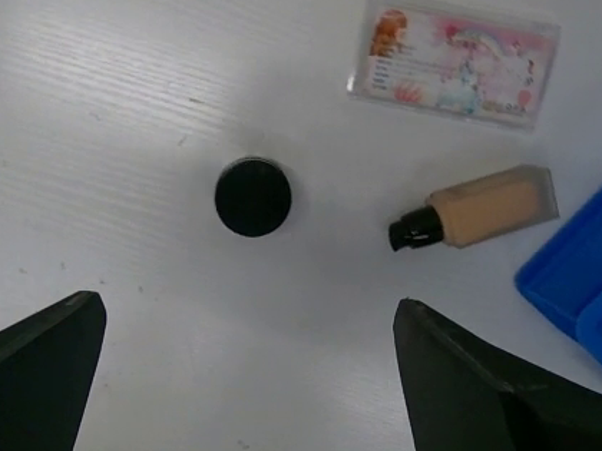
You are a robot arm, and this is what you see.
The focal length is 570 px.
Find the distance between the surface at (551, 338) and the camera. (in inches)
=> 15 inches.
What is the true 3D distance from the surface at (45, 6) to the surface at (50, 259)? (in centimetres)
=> 15 centimetres.
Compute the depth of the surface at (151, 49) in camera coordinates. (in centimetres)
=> 33 centimetres.
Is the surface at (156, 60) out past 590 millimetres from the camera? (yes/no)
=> No.
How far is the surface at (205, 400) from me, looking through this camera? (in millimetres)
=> 379 millimetres.
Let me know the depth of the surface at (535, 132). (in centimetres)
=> 36 centimetres.
